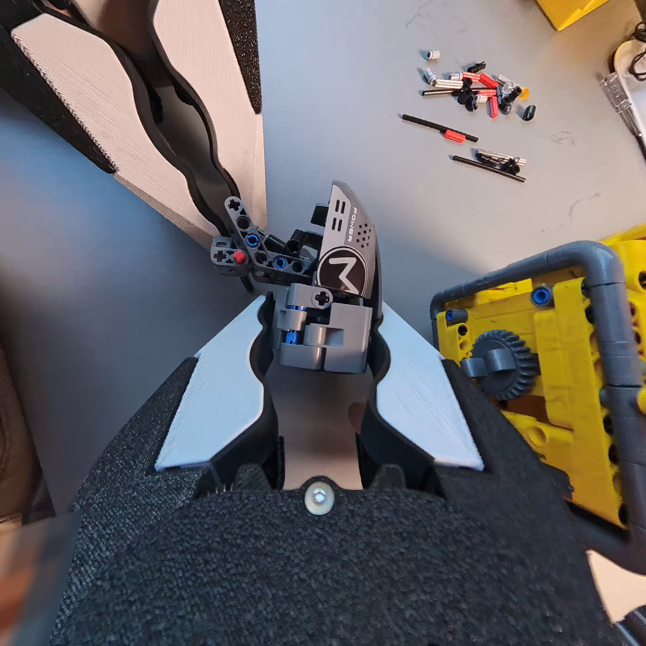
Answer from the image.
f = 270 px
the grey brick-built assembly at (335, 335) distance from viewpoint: 9.7 centimetres
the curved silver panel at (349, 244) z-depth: 10.0 centimetres
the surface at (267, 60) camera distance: 19.0 centimetres
